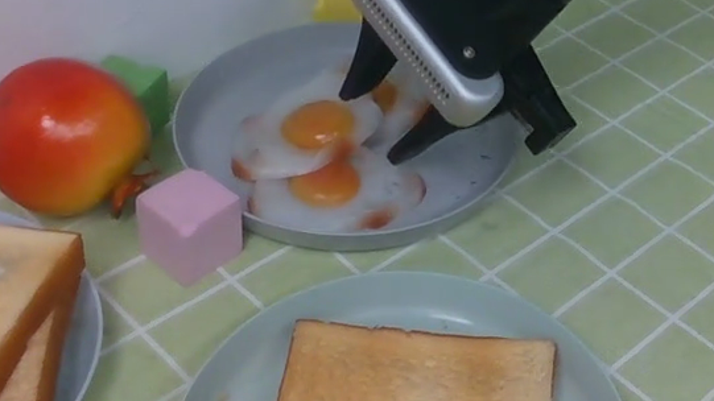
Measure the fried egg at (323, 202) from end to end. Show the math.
Real span ≈ 8.7 cm
Edges: (265, 221), (418, 174)
Span in pixels = √((418 - 265)² + (221 - 174)²) = 160 px
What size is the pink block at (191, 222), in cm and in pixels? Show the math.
Real span ≈ 5.1 cm
Edges: (145, 252), (235, 195)
Span in pixels = √((235 - 145)² + (252 - 195)²) = 107 px
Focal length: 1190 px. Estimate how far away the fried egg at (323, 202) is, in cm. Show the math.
Distance = focal length × real span / span in pixels = 1190 × 8.7 / 160 = 64.7 cm
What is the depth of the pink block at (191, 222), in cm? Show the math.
Distance = focal length × real span / span in pixels = 1190 × 5.1 / 107 = 56.7 cm
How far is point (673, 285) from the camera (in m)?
0.62
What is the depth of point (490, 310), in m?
0.58
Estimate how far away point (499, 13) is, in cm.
54.3
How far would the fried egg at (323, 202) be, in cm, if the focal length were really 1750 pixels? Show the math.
Distance = focal length × real span / span in pixels = 1750 × 8.7 / 160 = 95.2 cm
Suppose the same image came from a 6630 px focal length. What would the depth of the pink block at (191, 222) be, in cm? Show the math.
Distance = focal length × real span / span in pixels = 6630 × 5.1 / 107 = 316.0 cm
